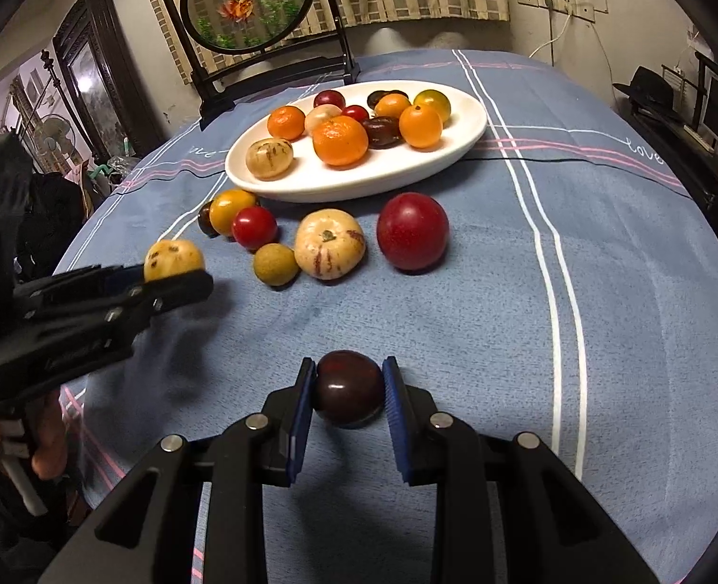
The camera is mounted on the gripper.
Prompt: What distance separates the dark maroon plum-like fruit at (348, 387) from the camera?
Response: 4.2 inches

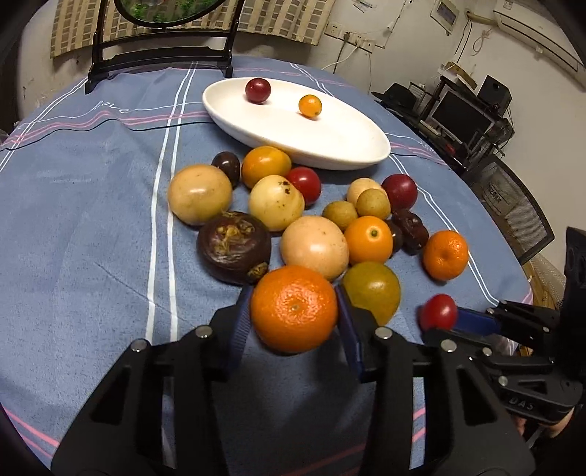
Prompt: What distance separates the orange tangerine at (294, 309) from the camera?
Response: 3.7 inches

